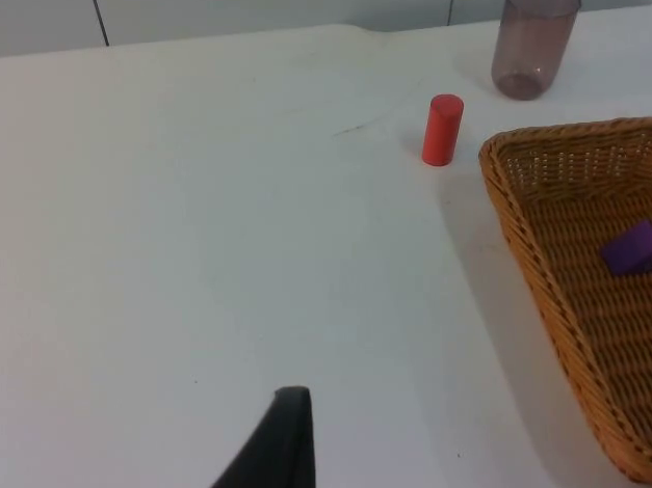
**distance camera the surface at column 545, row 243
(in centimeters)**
about 53.2 centimeters

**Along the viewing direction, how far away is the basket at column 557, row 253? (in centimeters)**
about 52.4 centimeters

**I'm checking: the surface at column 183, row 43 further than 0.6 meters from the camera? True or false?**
true

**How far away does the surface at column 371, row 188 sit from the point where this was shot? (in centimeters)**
about 58.6 centimeters

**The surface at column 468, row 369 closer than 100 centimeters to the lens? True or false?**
true

